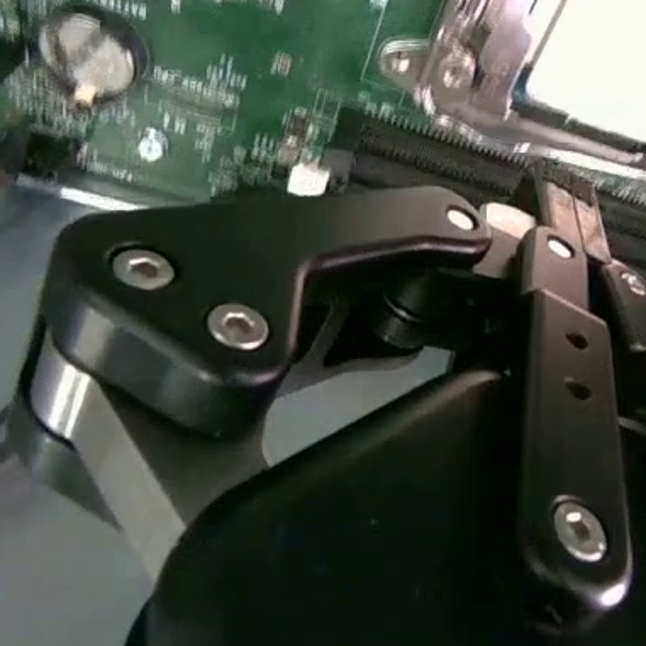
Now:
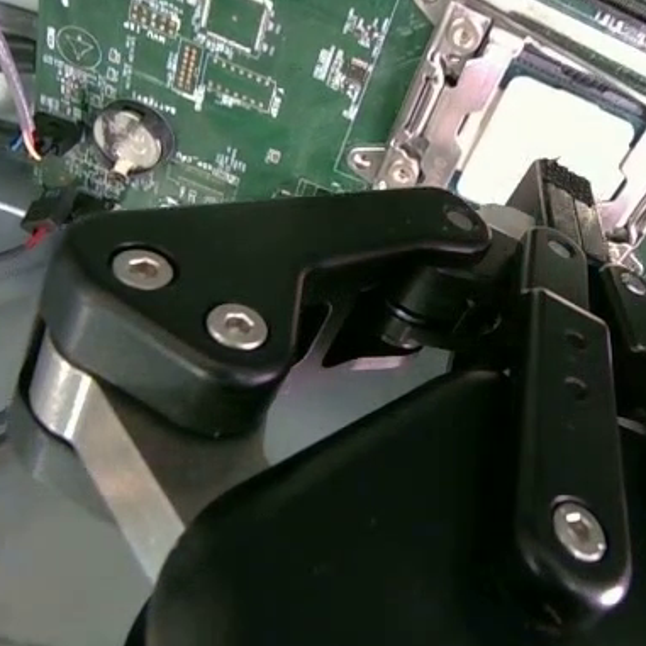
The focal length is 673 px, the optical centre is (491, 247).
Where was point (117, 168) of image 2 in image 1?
[79, 96]
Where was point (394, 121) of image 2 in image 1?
[440, 3]
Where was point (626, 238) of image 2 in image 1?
out of view
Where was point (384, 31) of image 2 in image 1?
out of view
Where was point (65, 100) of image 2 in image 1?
out of view
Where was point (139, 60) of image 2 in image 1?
out of view
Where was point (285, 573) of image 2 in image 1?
on the gripper
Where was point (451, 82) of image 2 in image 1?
out of view
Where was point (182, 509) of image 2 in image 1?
on the gripper
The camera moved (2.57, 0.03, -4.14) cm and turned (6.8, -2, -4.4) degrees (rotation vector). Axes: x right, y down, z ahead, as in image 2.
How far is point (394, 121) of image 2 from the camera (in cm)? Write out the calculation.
Match in image 1: (440, 3)
Lens distortion: small
Without the rotation = (440, 3) rotated by (-6.8, 2, 4.4) degrees = (480, 88)
Disparity in x = 480 - 394 = 86 px
Pixels from centre = 480 - 491 = -11 px
Depth = (focal length * move right - pixels from centre * move ahead) / disparity = (673 * 2.57 - (-11) * (-4.14)) / 86 = (1729.61 - 45.54) / 86 = 1684.07 / 86 = 19.6 cm
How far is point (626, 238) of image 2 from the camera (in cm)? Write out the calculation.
Match in image 1: out of view, so can't triangulate
Estimated depth: about 21.1 cm
